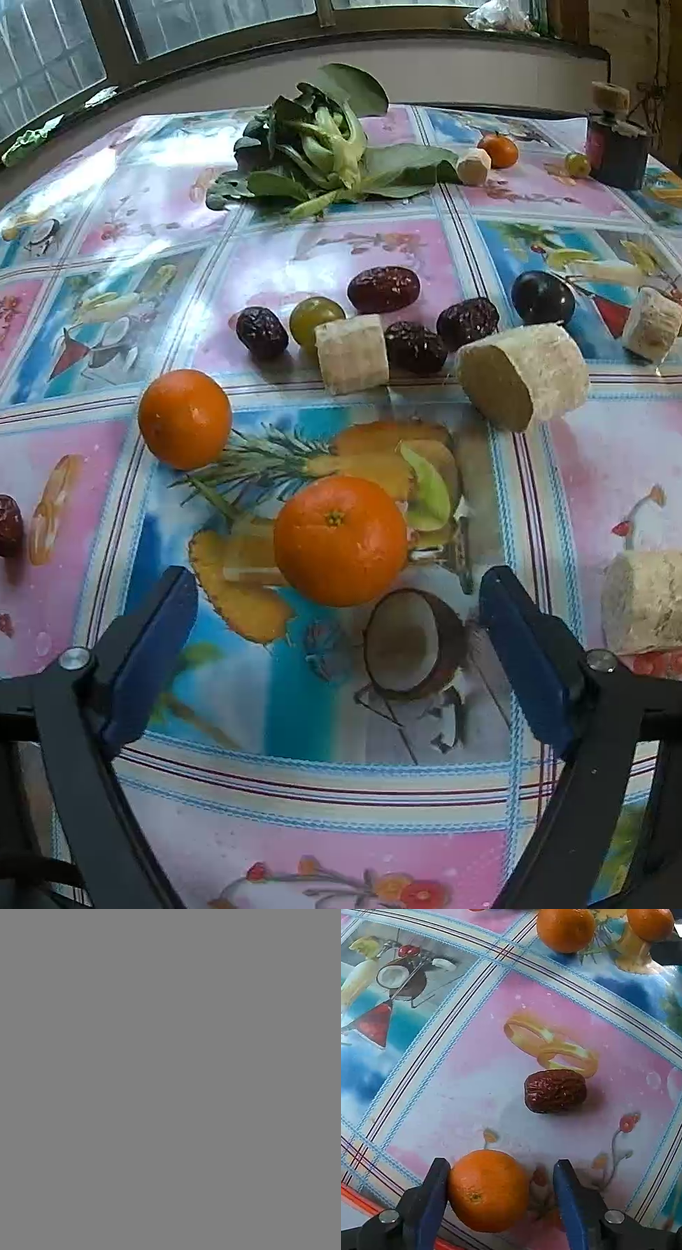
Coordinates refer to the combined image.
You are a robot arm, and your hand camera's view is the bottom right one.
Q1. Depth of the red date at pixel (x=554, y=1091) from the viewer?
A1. Approximately 0.111 metres.

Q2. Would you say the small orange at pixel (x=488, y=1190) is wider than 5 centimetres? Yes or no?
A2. no

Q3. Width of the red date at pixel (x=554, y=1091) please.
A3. roughly 0.019 metres

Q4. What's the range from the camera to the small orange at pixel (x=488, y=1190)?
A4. Roughly 0.093 metres from the viewpoint.

